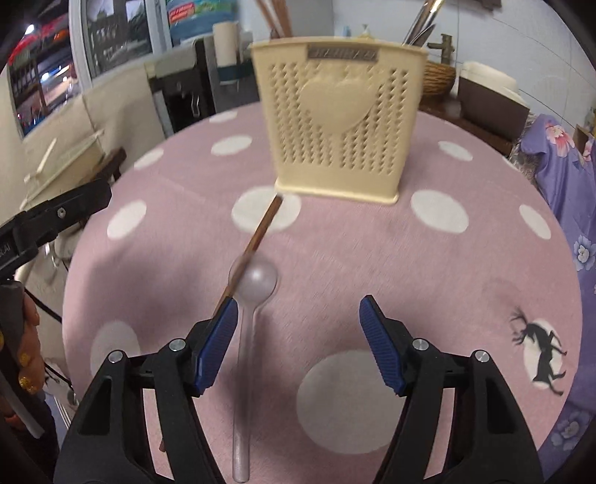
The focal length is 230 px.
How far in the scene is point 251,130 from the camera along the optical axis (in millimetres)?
382

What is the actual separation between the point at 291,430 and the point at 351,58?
0.250 meters

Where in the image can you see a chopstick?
(257, 235)

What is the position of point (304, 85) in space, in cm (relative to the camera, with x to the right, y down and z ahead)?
(0.5, -12.4, 15.2)

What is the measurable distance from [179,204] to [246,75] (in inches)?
25.91

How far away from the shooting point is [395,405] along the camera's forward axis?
10.4 cm

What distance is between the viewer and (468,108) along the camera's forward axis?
16.48 inches

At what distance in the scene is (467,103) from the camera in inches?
16.13

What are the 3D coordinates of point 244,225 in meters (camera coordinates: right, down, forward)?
(-0.051, -0.015, 0.214)

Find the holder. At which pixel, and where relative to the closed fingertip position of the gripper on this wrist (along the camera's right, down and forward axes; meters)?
(339, 119), offset (0.033, -0.137, 0.040)

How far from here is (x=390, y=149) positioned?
179mm

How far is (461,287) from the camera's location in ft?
0.499

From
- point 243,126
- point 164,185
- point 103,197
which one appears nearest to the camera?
point 103,197

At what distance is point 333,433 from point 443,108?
779 millimetres

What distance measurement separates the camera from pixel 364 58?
12.3 centimetres

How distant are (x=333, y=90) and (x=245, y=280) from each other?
0.164 meters

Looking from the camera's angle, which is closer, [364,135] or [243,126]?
[364,135]

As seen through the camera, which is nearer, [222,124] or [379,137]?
[379,137]

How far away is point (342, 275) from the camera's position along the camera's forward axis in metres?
0.172
